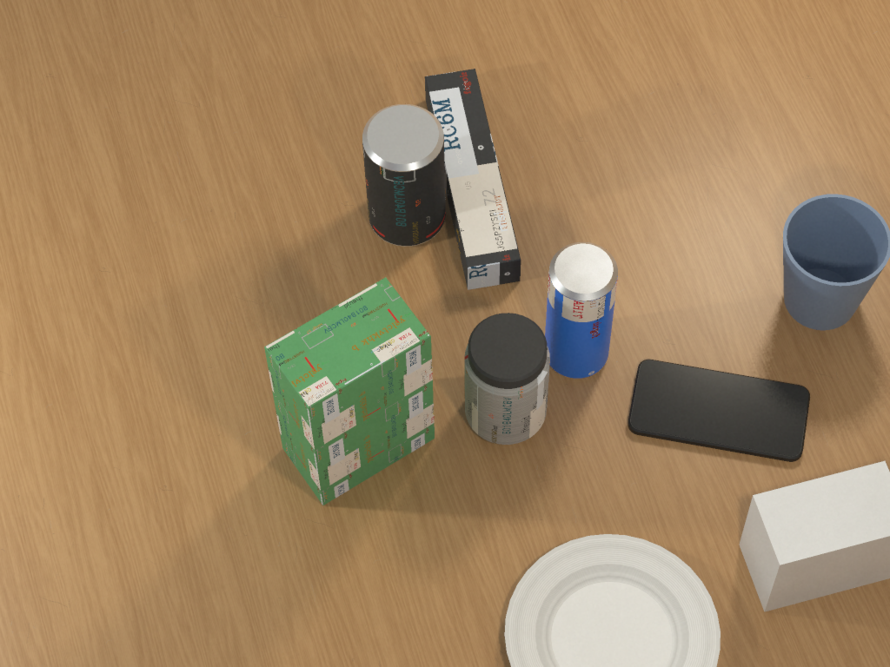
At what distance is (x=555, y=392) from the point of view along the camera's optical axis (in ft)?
5.531

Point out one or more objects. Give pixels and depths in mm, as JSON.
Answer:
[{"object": "box", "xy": [474, 181], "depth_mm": 1745}]

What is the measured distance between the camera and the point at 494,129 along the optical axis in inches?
71.45

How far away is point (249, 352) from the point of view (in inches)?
67.25

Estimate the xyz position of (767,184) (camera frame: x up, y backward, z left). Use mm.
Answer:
(129, -1783, -279)

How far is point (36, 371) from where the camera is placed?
170.2 centimetres

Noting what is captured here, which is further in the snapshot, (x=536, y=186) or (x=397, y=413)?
(x=536, y=186)

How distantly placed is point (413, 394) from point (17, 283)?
38.5cm

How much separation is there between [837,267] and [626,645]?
382 millimetres

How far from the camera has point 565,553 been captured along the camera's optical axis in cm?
160.2

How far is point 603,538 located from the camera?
160.7 cm

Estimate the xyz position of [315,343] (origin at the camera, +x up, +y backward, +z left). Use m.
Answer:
(-0.007, -1.517, 0.095)

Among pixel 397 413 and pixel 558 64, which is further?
pixel 558 64

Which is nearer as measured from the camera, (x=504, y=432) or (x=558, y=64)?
(x=504, y=432)

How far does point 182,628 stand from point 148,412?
19.1cm

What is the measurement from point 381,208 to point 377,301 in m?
0.196

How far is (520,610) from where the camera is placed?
157.9cm

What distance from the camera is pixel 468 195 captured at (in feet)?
5.704
